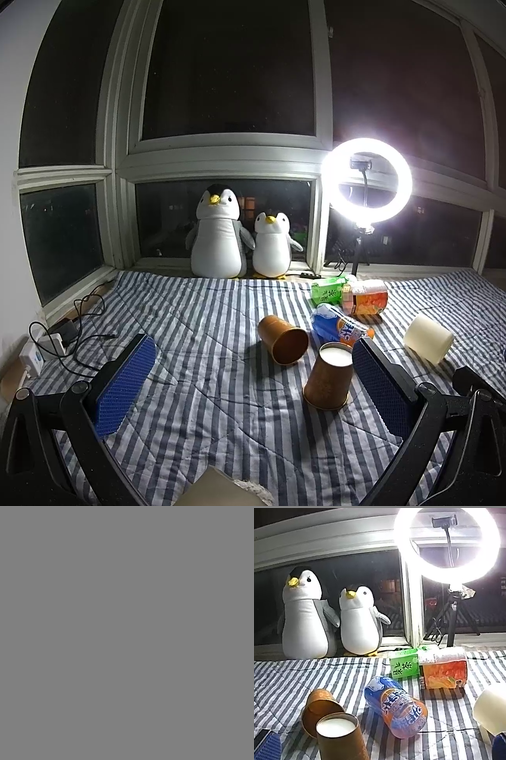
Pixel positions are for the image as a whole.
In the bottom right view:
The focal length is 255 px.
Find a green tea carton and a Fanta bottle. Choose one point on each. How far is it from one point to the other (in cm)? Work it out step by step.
Green tea carton: at (403, 664), depth ≈ 57.8 cm
Fanta bottle: at (396, 712), depth ≈ 37.3 cm
Difference across the image ≈ 7.2 cm
Depth difference = 57.8 − 37.3 = 20.5 cm
Straight-line distance = √(difference across the image² + depth difference²) = √(7.2² + 20.5²) = 21.7 cm
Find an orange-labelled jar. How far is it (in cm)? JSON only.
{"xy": [442, 672], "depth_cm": 49.3}
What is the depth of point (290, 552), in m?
0.735
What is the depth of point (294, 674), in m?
0.669
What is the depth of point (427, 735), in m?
0.400
